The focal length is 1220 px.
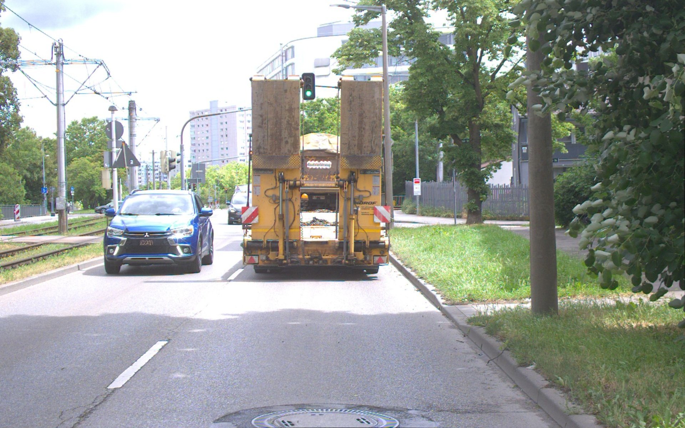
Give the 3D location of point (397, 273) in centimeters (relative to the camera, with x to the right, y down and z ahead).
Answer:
(107, 120, 2301)

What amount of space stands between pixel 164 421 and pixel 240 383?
65.6 inches

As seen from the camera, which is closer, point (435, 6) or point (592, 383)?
point (592, 383)

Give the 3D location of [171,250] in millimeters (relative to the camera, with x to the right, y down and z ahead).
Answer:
(-3197, 764, 23099)

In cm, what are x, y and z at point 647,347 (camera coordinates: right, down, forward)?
(242, 108, 963)

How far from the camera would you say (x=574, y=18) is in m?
9.90

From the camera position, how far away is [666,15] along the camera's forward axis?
9540 millimetres

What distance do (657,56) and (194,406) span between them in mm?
4480

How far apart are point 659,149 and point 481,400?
92.8 inches

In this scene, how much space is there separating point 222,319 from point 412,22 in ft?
98.8

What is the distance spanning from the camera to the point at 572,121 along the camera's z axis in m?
10.3

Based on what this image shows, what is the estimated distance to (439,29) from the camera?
143 ft

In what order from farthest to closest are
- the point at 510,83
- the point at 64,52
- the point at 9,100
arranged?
the point at 9,100
the point at 64,52
the point at 510,83

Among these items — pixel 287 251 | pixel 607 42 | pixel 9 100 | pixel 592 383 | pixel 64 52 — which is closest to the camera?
pixel 592 383

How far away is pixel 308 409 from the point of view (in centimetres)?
856

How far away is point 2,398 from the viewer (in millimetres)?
9124

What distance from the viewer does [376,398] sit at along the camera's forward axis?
9.05 m

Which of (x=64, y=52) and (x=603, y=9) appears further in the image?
(x=64, y=52)

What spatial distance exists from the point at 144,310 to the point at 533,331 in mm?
6420

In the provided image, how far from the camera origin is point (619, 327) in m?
11.5

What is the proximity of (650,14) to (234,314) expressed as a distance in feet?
24.4

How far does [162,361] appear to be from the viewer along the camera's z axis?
11095 millimetres

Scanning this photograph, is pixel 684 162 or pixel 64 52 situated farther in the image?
pixel 64 52
